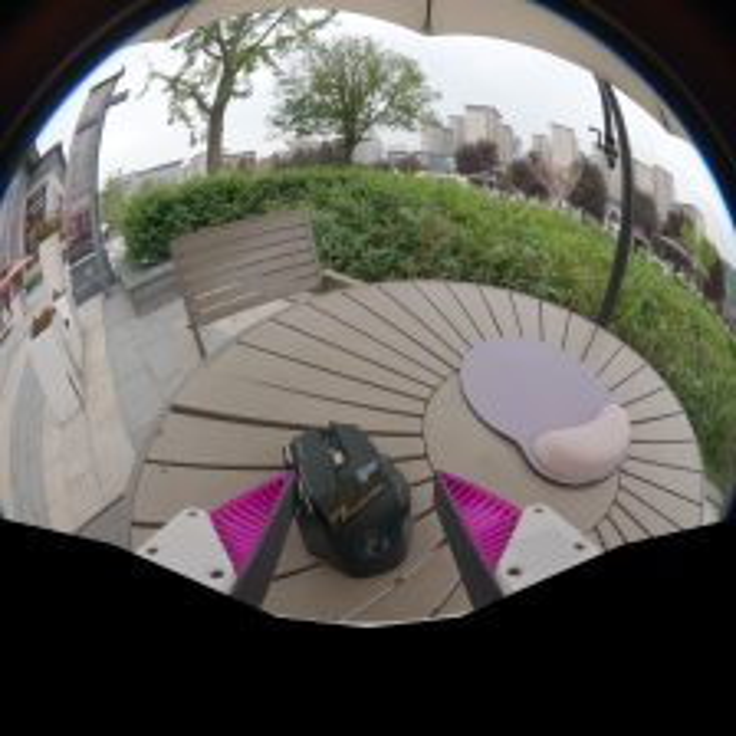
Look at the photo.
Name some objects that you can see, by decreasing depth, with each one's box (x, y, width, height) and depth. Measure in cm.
1. brown slatted chair: [171, 210, 184, 148]; 80.0 cm
2. purple mouse pad: [460, 338, 168, 148]; 30.2 cm

